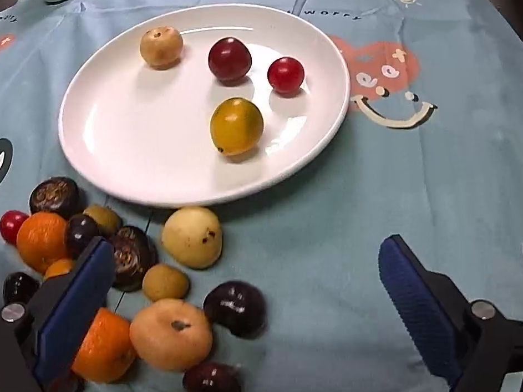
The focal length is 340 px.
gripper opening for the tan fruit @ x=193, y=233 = 1.5 inches
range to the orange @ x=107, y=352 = 5.7 inches
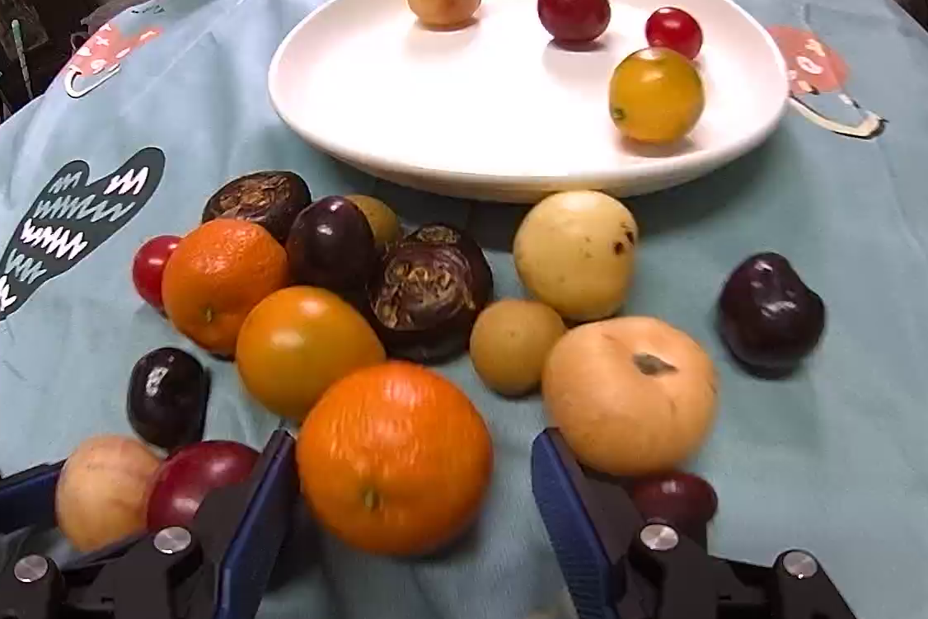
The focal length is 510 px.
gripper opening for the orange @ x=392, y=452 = 1.7 inches
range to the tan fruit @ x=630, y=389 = 4.3 inches
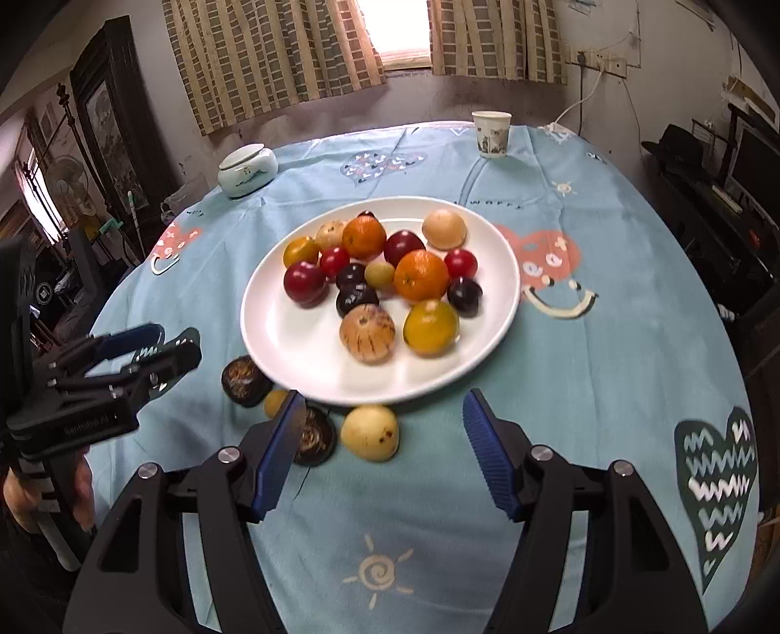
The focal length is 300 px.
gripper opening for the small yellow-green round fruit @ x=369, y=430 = 1.4 inches
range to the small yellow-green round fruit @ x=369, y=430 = 6.7 inches
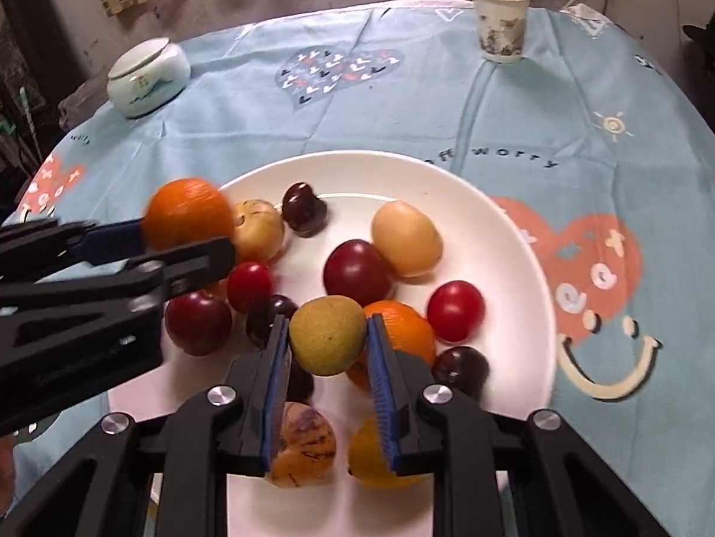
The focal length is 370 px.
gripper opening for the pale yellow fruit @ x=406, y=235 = 1.7 inches
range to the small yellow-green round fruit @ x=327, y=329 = 4.3 inches
